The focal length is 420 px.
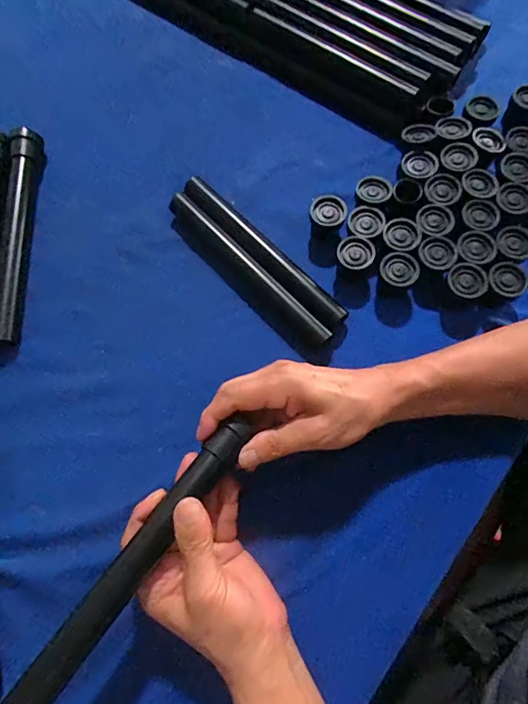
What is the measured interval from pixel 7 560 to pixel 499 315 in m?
0.493

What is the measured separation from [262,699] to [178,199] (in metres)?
0.430

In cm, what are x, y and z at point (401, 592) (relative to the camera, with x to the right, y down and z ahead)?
(11.2, 19.7, 34.7)

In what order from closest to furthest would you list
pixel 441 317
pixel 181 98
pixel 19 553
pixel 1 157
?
pixel 19 553 → pixel 441 317 → pixel 1 157 → pixel 181 98

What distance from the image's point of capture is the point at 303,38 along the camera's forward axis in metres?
0.484

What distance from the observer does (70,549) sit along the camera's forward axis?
1.174 feet

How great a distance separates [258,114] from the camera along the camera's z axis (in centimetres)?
48.4

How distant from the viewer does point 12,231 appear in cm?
44.9

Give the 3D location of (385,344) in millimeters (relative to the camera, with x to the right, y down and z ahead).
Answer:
(116, -7, 406)

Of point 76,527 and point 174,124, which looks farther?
point 174,124

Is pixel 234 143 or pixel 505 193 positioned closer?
pixel 505 193

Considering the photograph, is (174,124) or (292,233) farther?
(174,124)

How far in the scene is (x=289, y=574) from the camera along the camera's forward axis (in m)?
0.355

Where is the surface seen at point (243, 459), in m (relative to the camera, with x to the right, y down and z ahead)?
(-0.015, 0.080, 0.317)

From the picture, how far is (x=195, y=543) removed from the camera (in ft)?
0.931

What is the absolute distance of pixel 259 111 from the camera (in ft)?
1.593

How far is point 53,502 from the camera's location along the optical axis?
1.220 feet

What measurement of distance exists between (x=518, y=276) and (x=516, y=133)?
6.49 inches

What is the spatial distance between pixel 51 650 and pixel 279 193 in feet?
1.460

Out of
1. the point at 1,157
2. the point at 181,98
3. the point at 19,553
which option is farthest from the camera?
the point at 181,98

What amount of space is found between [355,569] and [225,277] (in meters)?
0.292

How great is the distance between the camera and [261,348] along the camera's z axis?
0.415 metres

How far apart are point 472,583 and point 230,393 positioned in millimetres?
321
